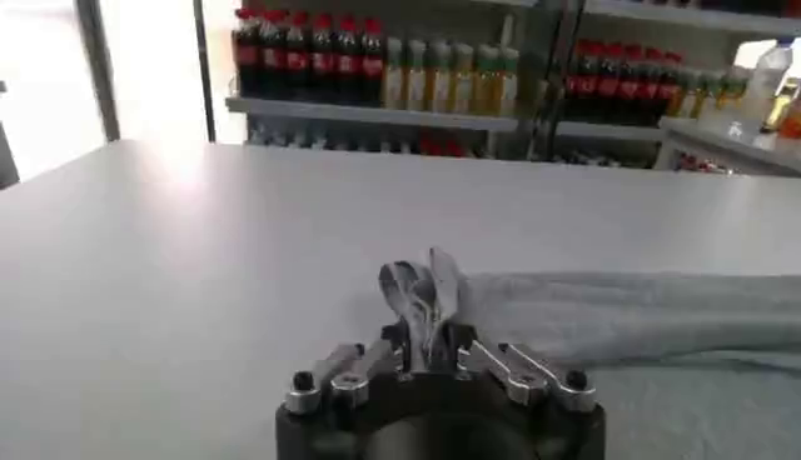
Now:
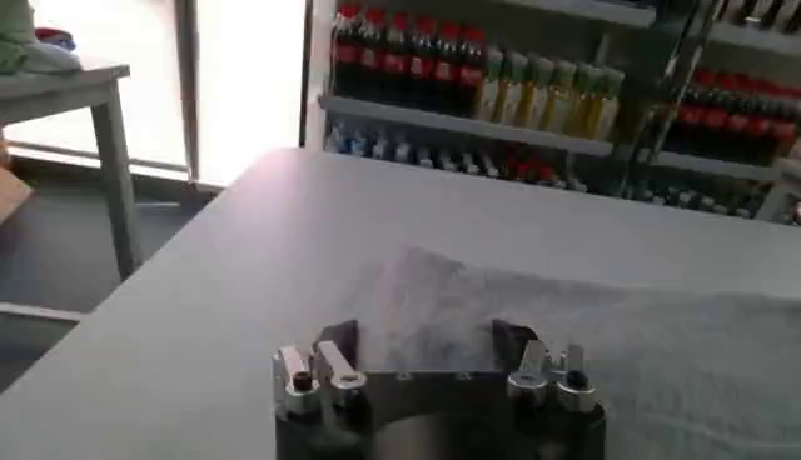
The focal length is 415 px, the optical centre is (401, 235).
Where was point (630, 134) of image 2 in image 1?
[531, 108]
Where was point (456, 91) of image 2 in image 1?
[361, 82]
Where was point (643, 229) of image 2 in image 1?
[473, 179]
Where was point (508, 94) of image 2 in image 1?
[412, 80]
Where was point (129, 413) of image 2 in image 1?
out of view
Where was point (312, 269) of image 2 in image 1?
[96, 232]
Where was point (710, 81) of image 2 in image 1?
[599, 53]
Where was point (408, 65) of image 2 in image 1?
[310, 61]
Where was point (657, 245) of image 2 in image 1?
[476, 190]
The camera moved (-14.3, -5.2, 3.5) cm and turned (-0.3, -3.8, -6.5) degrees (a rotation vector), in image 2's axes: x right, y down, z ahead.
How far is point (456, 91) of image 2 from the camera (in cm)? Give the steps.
In image 1: (361, 82)
Lens distortion: small
With the camera's turn undone = (361, 82) rotated by (0.3, 3.8, 6.5) degrees = (406, 78)
Parallax in x = 406 - 456 = -50 px
Pixels from centre = 406 - 401 = 5 px
Depth = (focal length * move right - pixels from centre * move ahead) / parallax = (415 * (-14.3) - 5 * 3.5) / (-50) = (-5934.5 - 17.5) / (-50) = -5952 / (-50) = 119.0 cm
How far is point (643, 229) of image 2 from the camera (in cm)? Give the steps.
In image 1: (473, 179)
Lens distortion: small
With the camera's turn undone = (473, 179) rotated by (0.3, 3.8, 6.5) degrees = (508, 186)
Parallax in x = 508 - 643 = -135 px
Pixels from centre = 508 - 401 = 107 px
Depth = (focal length * move right - pixels from centre * move ahead) / parallax = (415 * (-14.3) - 107 * 3.5) / (-135) = (-5934.5 - 374.5) / (-135) = -6309 / (-135) = 46.7 cm
